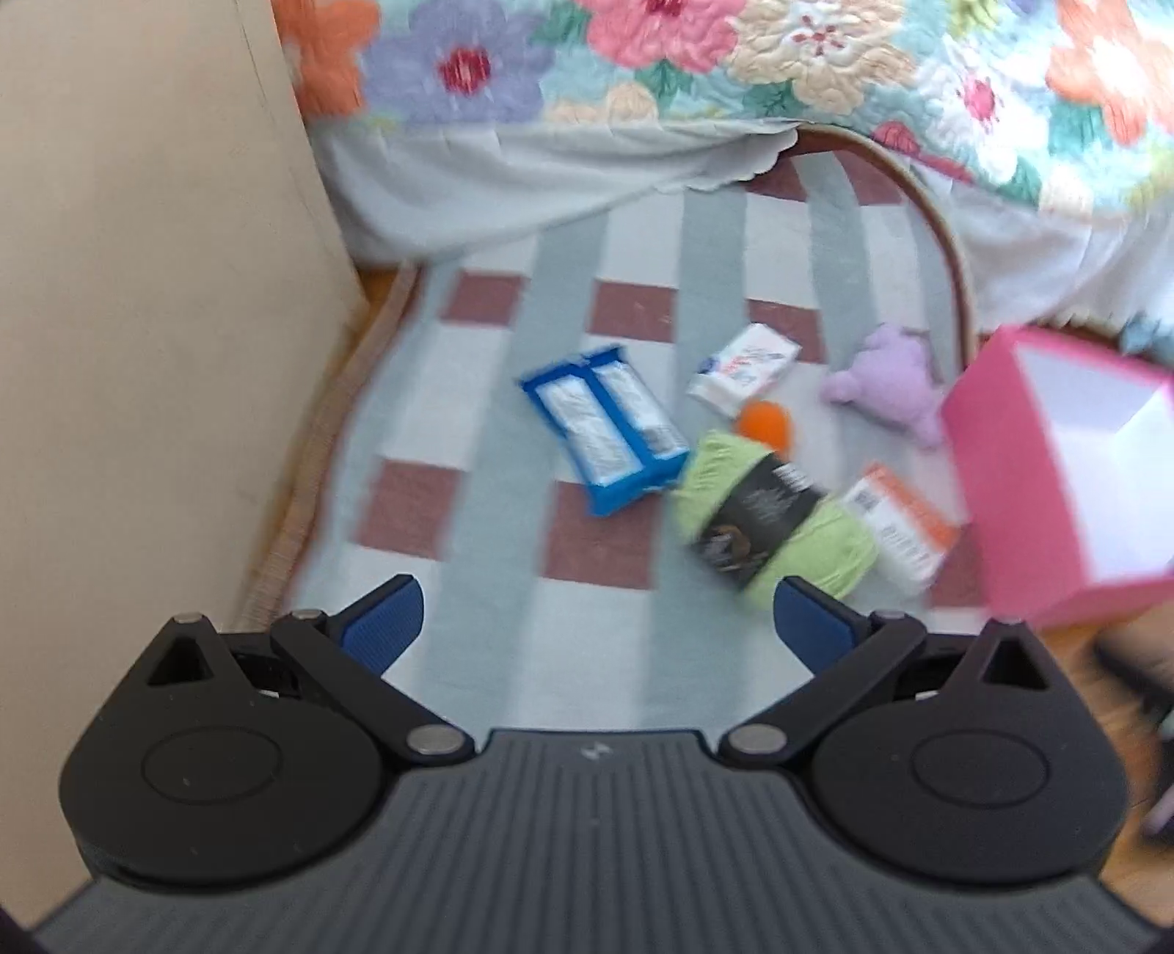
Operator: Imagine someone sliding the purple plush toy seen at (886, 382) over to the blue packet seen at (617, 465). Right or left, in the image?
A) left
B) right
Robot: A
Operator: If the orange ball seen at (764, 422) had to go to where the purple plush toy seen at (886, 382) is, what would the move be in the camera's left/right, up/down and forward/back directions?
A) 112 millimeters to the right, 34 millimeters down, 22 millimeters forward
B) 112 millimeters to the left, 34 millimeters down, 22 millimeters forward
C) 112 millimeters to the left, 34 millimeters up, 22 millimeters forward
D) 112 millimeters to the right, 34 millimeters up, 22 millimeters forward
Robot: D
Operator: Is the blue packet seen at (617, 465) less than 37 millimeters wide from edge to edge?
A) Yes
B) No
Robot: B
